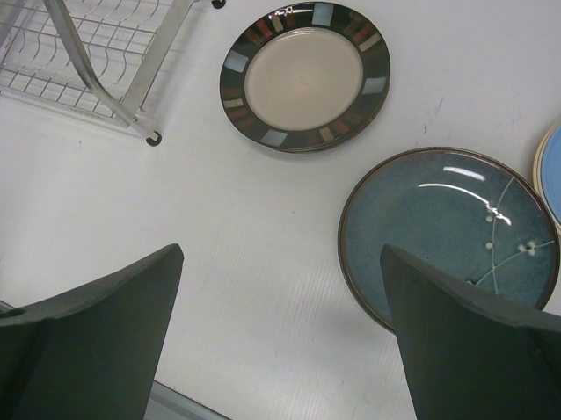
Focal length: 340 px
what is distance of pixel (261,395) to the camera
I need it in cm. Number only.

39.7

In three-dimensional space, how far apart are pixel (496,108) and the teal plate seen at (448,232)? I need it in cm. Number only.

17.7

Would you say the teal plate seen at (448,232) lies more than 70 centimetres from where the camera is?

no

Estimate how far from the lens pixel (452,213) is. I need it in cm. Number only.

38.7

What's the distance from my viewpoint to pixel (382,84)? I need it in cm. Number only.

41.8

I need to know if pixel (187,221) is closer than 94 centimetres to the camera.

yes

